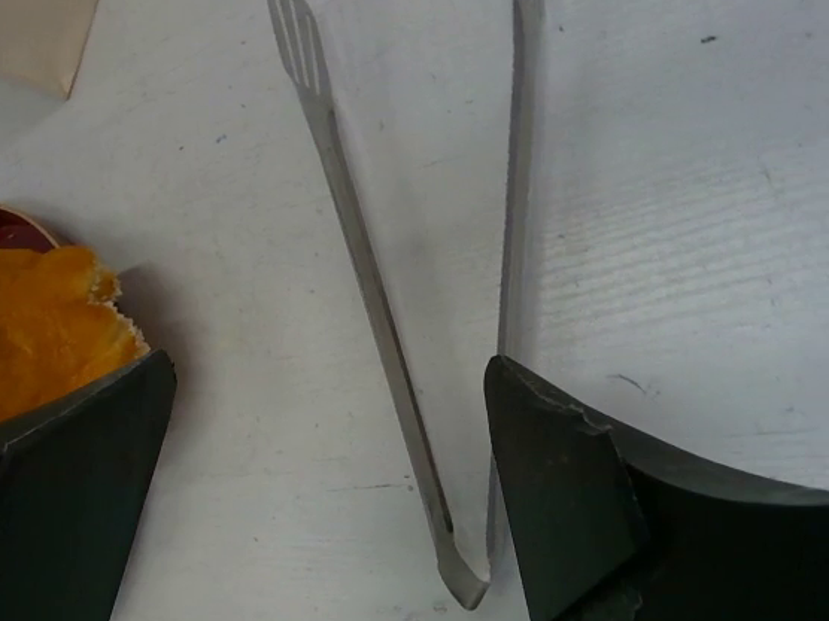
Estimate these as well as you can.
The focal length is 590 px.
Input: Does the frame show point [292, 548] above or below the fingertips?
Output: below
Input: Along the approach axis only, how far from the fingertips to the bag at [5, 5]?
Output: 24.9 cm
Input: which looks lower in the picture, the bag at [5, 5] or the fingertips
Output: the fingertips
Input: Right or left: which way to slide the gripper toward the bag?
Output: left
